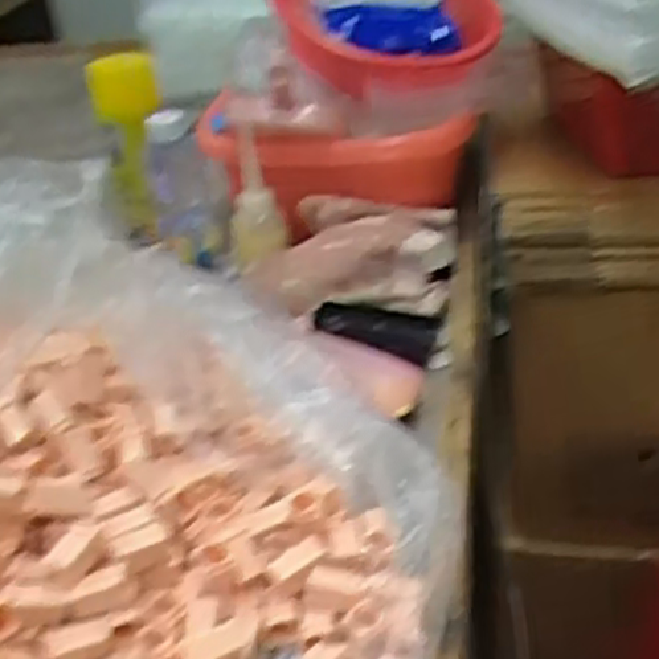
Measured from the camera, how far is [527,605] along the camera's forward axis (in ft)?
3.449

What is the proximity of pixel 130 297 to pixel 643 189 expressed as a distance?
468 mm

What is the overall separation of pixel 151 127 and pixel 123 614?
17.70 inches

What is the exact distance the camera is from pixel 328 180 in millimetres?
927

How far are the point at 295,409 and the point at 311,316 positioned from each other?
16.5 centimetres

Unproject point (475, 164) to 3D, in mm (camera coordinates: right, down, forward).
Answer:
(145, -163, 974)

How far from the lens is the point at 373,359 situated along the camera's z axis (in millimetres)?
774

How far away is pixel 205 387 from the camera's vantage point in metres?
0.754

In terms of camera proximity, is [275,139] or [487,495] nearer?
[275,139]

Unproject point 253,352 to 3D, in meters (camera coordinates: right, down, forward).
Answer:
(-0.054, 0.017, 0.707)

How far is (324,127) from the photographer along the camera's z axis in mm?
895

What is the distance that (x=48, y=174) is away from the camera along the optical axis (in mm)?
659

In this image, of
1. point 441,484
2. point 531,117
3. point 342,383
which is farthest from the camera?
point 531,117

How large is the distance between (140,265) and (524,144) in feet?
1.398

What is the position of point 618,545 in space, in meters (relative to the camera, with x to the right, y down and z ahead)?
(0.316, 0.236, 1.042)

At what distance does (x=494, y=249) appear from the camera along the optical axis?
0.868 m

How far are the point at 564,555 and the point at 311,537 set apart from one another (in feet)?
1.793

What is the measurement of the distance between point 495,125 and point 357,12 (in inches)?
6.61

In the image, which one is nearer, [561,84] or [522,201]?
[522,201]

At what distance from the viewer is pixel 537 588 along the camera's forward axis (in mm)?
1049

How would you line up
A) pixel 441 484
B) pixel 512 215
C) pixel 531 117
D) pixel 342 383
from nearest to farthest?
pixel 441 484 < pixel 342 383 < pixel 512 215 < pixel 531 117

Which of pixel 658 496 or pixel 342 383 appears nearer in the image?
pixel 342 383

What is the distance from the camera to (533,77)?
3.242 ft
